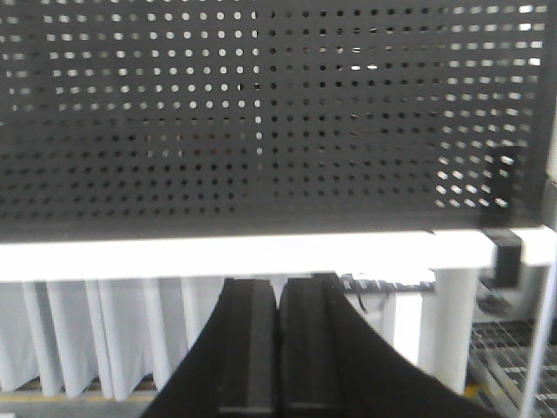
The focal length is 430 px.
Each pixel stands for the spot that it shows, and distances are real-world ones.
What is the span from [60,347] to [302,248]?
1.130 m

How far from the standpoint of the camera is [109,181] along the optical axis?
1.514 ft

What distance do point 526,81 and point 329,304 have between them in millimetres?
434

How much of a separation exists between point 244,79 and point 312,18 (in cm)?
8.7

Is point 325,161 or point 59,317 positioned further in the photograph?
point 59,317

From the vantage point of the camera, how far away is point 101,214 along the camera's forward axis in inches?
18.53

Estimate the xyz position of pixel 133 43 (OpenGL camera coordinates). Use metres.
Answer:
(-0.140, 0.148, -0.422)

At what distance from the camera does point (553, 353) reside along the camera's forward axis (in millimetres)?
1241

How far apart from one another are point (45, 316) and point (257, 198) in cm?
108.7

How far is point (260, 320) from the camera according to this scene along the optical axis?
0.093 m

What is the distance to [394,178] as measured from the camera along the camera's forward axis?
1.526 ft

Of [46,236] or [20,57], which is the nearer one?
[20,57]

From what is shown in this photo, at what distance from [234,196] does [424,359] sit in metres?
1.044

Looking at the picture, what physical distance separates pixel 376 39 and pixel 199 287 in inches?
37.87

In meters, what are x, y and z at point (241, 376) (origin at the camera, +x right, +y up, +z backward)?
(-0.006, -0.031, -0.075)

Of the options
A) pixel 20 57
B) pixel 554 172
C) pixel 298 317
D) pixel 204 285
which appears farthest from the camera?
pixel 204 285

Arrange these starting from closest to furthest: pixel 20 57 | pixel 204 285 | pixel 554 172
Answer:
1. pixel 20 57
2. pixel 554 172
3. pixel 204 285

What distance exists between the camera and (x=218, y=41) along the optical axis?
421 millimetres

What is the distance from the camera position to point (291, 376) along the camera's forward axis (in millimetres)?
76

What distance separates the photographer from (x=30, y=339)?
1356 millimetres

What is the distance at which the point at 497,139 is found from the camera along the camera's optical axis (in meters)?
0.453

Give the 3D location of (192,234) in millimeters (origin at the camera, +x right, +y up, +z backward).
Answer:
(-94, -44, -478)

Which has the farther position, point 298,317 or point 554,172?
point 554,172
